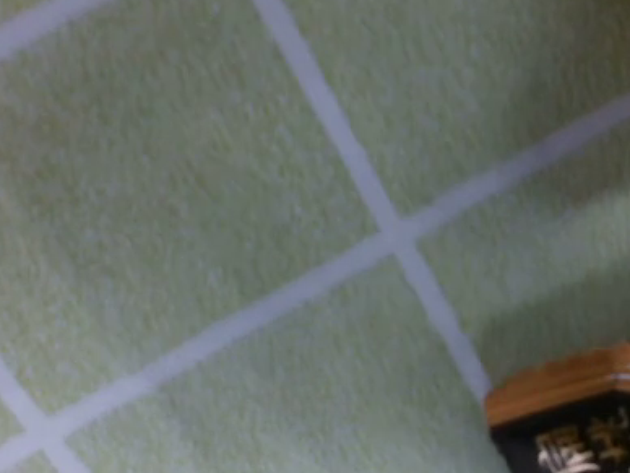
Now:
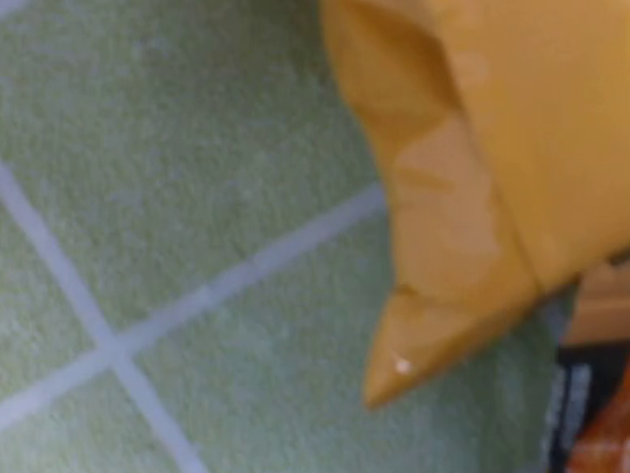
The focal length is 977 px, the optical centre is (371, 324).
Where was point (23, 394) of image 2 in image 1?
[299, 280]
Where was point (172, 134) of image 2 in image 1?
[473, 10]
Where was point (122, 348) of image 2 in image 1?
[402, 233]
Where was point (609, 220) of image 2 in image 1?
out of view
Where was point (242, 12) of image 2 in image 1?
out of view
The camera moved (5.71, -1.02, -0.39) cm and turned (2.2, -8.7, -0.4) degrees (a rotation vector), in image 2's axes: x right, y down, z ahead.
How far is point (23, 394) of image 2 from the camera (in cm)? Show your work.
Same point in image 1: (299, 280)
Lens distortion: small
Corrected for the turn = (299, 280) rotated by (-2.2, 8.7, 0.4) degrees = (448, 318)
Parallax in x = 448 - 23 = 425 px
Pixels from centre = 448 - 371 = 77 px
Depth = (focal length × move right - pixels from centre × move ahead) / parallax = (977 × 5.71 - 77 × (-0.39)) / 425 = (5578.67 - (-30.03)) / 425 = 5608.7 / 425 = 13.2 cm
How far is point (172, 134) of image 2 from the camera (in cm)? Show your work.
Same point in image 1: (473, 10)
Lens distortion: small
Corrected for the turn = (473, 10) rotated by (-2.2, 8.7, 0.4) degrees = (627, 44)
Parallax in x = 627 - 172 = 455 px
Pixels from centre = 627 - 371 = 256 px
Depth = (focal length × move right - pixels from centre × move ahead) / parallax = (977 × 5.71 - 256 × (-0.39)) / 455 = (5578.67 - (-99.84)) / 455 = 5678.51 / 455 = 12.5 cm
